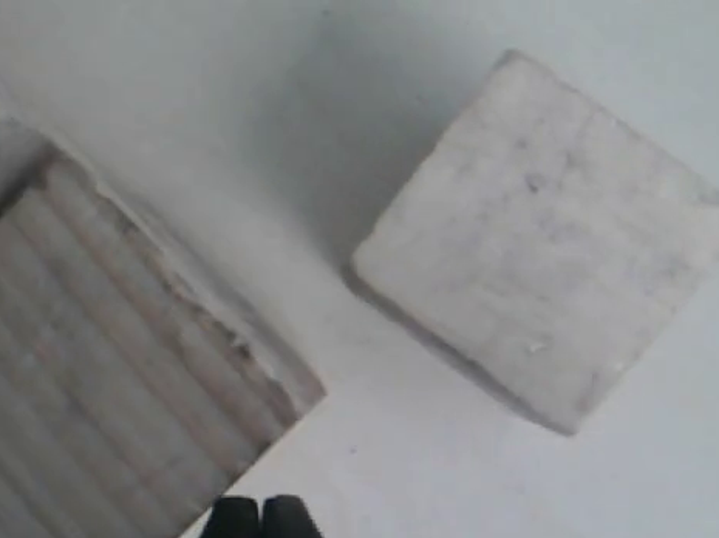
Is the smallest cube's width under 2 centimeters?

no

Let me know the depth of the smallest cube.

10.7 centimeters

